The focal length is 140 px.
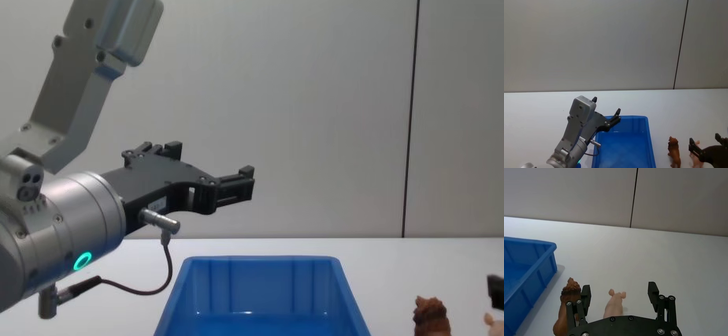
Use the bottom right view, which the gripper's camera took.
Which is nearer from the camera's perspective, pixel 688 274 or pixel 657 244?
pixel 688 274

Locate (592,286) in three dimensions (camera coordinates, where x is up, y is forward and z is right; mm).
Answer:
(-77, 304, -51)

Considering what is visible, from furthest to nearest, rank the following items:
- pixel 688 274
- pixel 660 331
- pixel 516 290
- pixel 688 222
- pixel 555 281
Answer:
pixel 688 222 → pixel 688 274 → pixel 555 281 → pixel 516 290 → pixel 660 331

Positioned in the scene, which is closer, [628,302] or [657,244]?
[628,302]

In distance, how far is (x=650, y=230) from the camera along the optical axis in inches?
21.05

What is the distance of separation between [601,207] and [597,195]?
44mm

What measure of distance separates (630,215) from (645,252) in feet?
0.598

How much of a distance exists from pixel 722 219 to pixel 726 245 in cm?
9.9

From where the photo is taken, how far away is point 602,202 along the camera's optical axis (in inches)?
20.06

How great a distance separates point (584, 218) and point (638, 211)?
0.706 feet

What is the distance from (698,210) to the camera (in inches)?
19.40

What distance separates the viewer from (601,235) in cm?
48.5

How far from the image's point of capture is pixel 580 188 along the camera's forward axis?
1.593 feet

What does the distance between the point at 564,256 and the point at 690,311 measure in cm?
32.9

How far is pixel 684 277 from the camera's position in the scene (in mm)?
344

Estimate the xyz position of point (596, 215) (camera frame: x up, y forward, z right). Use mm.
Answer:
(146, 540, -72)

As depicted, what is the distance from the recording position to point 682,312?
0.266 m

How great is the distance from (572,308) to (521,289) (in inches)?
4.65

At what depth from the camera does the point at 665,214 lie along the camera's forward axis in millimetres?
515

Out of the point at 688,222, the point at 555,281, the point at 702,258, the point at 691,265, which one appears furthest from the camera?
the point at 688,222

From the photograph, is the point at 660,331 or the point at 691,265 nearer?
the point at 660,331

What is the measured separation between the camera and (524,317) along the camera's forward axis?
233 millimetres

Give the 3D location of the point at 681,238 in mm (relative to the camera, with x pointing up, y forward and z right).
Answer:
(50, 500, 241)
